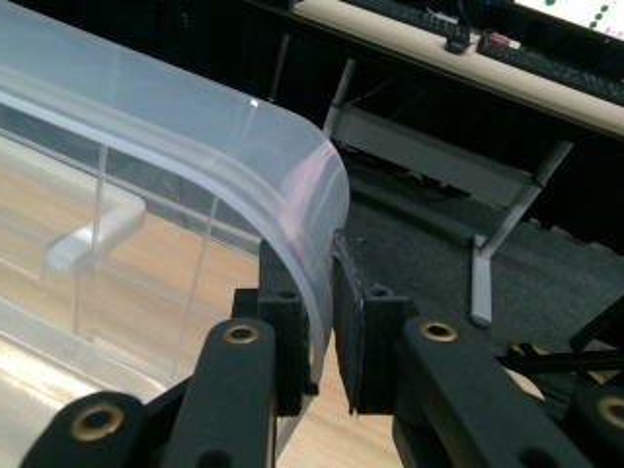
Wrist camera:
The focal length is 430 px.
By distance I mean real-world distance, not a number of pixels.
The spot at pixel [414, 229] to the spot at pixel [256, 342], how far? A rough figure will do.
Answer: 1816 mm
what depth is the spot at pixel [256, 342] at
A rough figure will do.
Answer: 67 mm
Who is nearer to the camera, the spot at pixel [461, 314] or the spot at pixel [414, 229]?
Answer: The spot at pixel [461, 314]
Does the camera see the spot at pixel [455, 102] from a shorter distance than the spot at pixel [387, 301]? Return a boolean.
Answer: False
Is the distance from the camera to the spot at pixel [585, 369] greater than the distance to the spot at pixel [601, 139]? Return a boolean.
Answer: True
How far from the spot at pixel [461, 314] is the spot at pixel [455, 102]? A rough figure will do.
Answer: 887 mm
